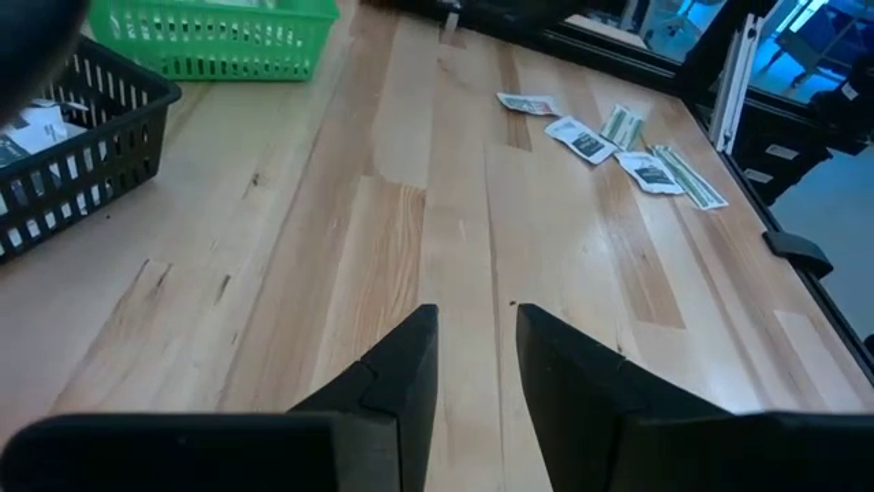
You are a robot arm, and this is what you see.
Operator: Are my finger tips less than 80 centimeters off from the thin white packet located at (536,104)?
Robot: Yes.
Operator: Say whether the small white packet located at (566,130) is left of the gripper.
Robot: No.
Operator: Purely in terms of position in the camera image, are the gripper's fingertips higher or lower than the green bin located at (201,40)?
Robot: In the camera image, the gripper's fingertips appear lower than the green bin located at (201,40).
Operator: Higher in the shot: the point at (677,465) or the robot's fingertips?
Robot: The robot's fingertips are higher in the shot.
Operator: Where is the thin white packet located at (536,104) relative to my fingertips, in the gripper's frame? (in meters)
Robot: The gripper should go 0.082 meters to the right, 0.042 meters up and 0.357 meters forward.
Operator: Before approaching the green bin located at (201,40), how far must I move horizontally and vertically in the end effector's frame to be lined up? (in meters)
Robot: The in-plane displacement from the gripper axis to the green bin located at (201,40) amounts to 0.164 meters to the left and 0.086 meters up.
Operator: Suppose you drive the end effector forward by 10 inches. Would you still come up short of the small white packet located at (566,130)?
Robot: Yes.
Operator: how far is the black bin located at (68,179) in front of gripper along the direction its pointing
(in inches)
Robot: Close to 3.4 inches.
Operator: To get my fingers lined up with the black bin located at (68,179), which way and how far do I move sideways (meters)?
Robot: I'd say 0.167 meters to the left.
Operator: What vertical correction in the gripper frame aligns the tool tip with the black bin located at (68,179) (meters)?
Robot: The up/down offset of the black bin located at (68,179) from the tool axis, in the end effector's frame, is 0.020 meters up.
